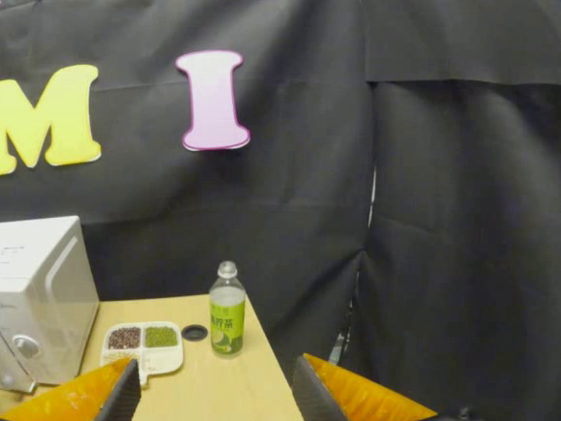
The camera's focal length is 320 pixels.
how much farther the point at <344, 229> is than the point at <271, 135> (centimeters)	13.8
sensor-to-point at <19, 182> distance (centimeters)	59.8
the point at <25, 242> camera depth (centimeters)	40.4
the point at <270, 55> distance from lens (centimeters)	72.7
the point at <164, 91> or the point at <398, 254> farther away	point at <398, 254>
